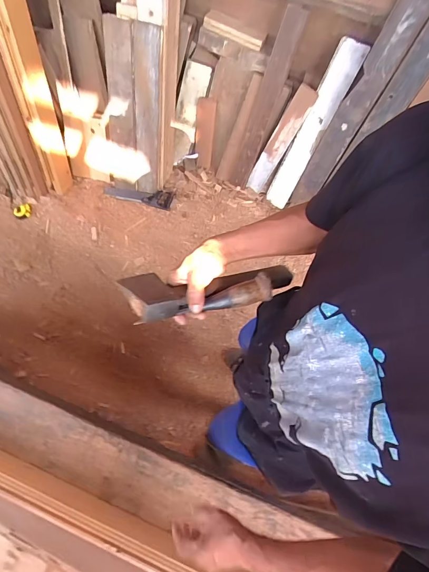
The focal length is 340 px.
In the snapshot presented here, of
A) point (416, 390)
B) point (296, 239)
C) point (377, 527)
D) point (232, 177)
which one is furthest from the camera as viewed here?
point (232, 177)

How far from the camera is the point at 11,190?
156.4cm

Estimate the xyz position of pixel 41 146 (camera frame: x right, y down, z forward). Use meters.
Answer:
(-0.731, -0.590, 1.449)

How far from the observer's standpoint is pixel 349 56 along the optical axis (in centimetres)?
121.6

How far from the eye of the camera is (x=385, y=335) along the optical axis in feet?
0.87

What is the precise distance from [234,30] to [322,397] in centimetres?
141.8

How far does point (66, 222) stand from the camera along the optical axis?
158.2 cm

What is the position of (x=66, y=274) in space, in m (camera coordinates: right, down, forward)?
(-0.646, -0.052, 1.496)

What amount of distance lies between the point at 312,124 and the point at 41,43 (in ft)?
3.69

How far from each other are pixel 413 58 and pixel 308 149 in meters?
0.50

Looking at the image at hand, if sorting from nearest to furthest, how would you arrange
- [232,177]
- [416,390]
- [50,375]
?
[416,390], [50,375], [232,177]

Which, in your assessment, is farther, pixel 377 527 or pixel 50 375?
pixel 50 375

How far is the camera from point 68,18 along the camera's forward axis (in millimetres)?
1351

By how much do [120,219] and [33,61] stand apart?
63.9 centimetres

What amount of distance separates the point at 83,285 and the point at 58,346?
275mm

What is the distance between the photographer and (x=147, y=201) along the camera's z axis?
1593 millimetres

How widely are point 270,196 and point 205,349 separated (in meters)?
0.81

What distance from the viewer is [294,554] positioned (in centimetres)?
48.4

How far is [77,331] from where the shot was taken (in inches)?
56.91

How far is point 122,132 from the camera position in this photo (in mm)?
1405

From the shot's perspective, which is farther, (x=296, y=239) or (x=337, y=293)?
(x=296, y=239)

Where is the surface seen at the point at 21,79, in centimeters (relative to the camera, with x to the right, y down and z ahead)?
(-69.1, -74.0, 122.4)

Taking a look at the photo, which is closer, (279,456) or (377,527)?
(377,527)
